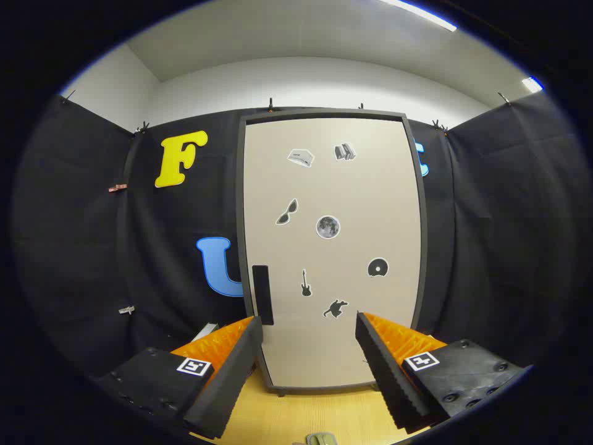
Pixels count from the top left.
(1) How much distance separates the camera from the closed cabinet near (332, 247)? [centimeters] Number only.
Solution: 36.9
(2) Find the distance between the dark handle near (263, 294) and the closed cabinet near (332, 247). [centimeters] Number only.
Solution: 17.2
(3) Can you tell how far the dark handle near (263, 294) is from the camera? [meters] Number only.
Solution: 0.374
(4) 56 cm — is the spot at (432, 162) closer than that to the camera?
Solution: no
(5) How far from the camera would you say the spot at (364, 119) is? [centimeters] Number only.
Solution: 37.7
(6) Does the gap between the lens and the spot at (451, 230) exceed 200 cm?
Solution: no
